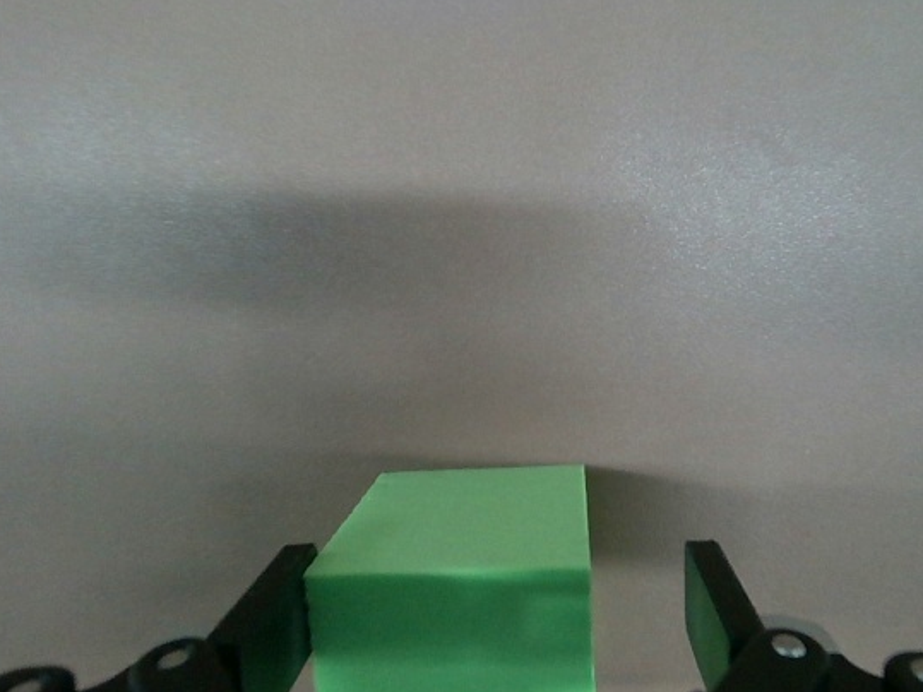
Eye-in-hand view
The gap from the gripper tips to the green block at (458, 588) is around 3 cm.
